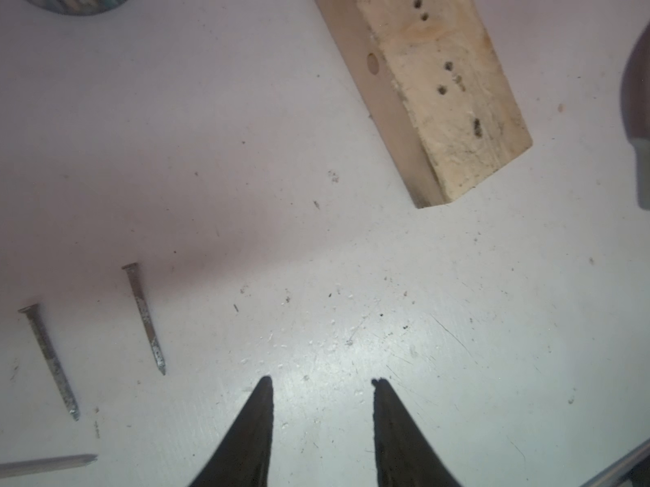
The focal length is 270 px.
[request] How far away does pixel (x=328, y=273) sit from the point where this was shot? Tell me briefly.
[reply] Its depth is about 19.6 cm.
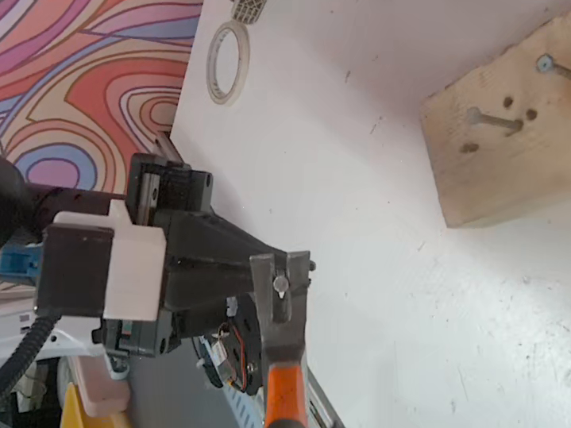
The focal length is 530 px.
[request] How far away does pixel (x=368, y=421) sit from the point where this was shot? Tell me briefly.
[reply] Its depth is about 44.8 cm.
